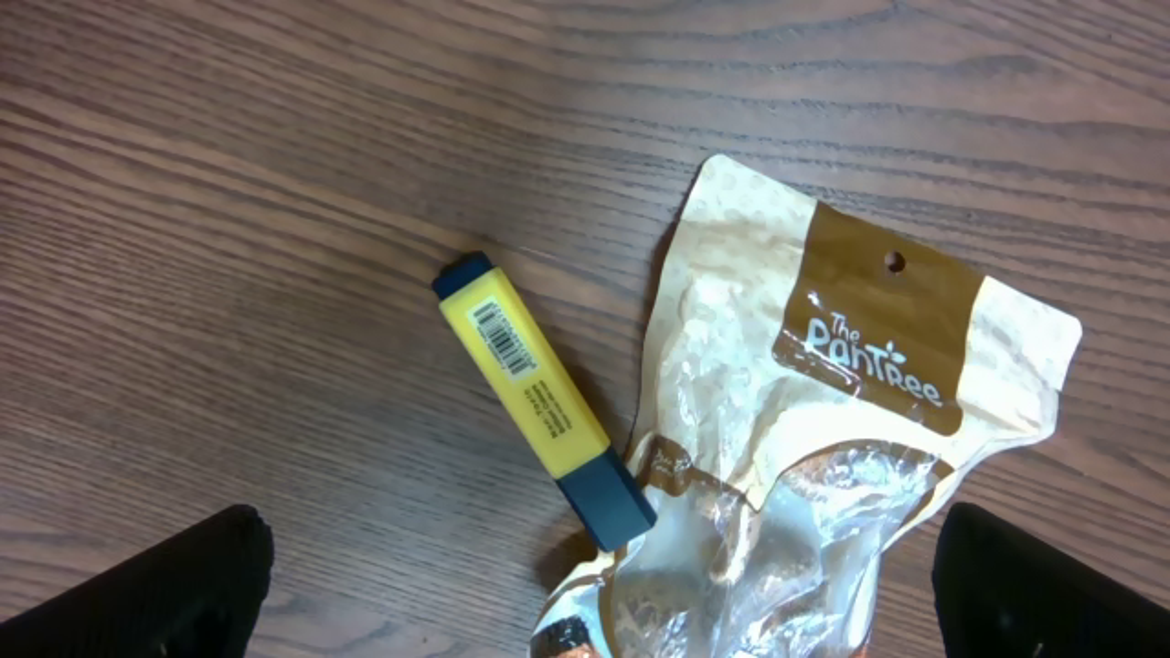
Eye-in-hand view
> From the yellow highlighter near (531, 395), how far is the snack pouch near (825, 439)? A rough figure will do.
About 10 centimetres.
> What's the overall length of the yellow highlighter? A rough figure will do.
About 12 centimetres.
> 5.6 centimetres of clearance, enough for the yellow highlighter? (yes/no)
Yes.
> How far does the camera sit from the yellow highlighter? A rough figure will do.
About 21 centimetres.
